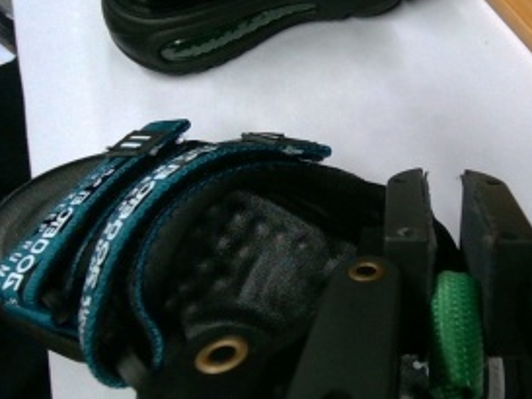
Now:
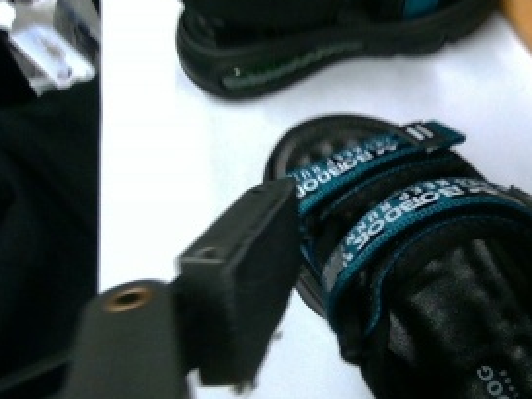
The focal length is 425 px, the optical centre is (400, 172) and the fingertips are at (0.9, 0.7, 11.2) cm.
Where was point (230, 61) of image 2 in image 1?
[167, 30]
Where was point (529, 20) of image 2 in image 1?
out of view
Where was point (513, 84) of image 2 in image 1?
[476, 39]
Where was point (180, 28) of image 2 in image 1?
out of view
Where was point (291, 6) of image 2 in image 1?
out of view
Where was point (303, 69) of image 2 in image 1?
[250, 35]
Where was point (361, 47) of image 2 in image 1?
[312, 8]
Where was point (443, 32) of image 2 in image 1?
out of view
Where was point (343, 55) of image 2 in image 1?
[295, 18]
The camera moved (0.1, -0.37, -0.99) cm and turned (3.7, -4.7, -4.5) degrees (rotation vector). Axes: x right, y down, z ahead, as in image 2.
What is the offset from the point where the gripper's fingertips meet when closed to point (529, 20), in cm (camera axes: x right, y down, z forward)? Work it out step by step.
Match in image 1: out of view, so can't triangulate
Depth by eye ≈ 25.4 cm
Right of the camera = (x − centre x) × depth / focal length = (529 − 400) × 25.4 / 425 = 7.7 cm
Down from the camera = (y − centre y) × depth / focal length = (20 − 172) × 25.4 / 425 = -9.1 cm
Offset = (right, down, depth) − fingertips = (7.7, -9.1, 25.4) − (0.9, 0.7, 11.2) = (6.8, -9.8, 14.2) cm
Would the fingertips close on that exact spot? no
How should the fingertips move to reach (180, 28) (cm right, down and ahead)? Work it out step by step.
Match in image 1: out of view, so can't triangulate
Depth by eye ≈ 22.6 cm
Right of the camera ≈ -11.8 cm
Down from the camera ≈ -7.8 cm
Offset = (right, down, depth) − fingertips = (-11.8, -7.8, 22.6) − (0.9, 0.7, 11.2) = (-12.7, -8.5, 11.4) cm
Would the fingertips close on that exact spot? no
